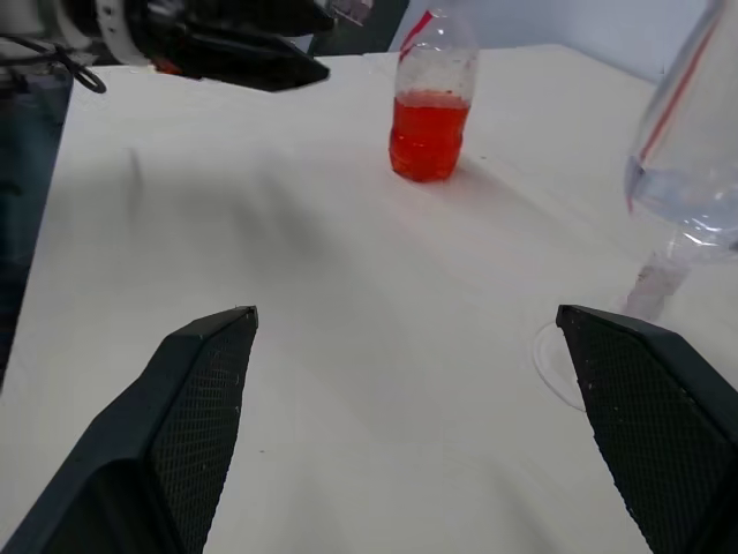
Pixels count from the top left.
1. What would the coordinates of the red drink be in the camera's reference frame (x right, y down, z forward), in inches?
(2.0, -4.3, 14.2)
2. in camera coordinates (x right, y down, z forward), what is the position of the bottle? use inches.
(2.2, -6.4, 12.8)
